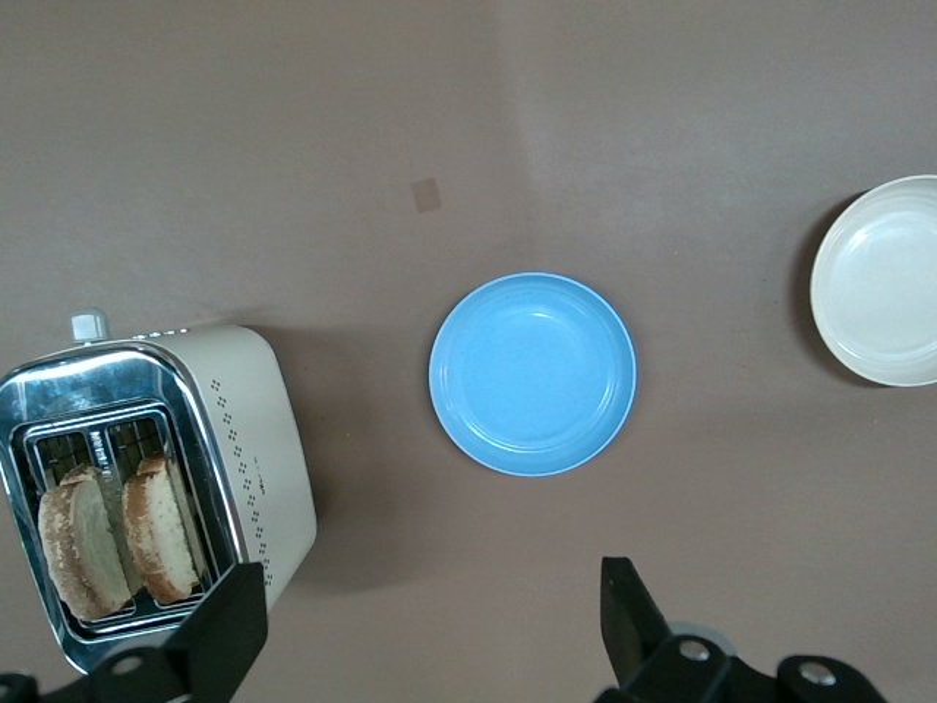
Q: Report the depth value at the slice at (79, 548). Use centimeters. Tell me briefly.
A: Roughly 36.3cm.
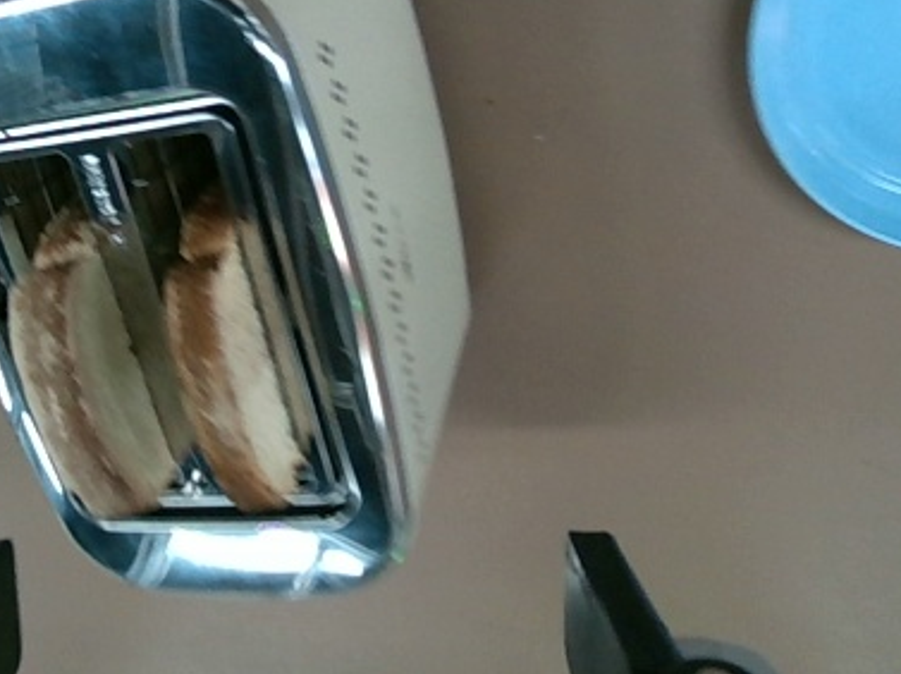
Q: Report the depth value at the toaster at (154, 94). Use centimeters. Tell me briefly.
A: Roughly 28.4cm.
